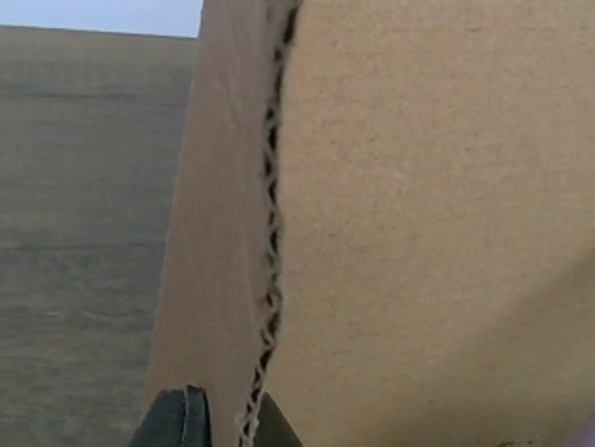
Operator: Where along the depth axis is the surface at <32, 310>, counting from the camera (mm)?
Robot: 304 millimeters
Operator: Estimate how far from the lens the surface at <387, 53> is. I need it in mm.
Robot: 114 millimeters
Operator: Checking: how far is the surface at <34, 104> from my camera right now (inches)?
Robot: 16.5 inches
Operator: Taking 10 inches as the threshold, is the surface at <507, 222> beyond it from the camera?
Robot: No
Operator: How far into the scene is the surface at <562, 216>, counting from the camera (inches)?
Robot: 6.2 inches
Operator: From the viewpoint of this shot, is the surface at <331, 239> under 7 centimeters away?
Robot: No
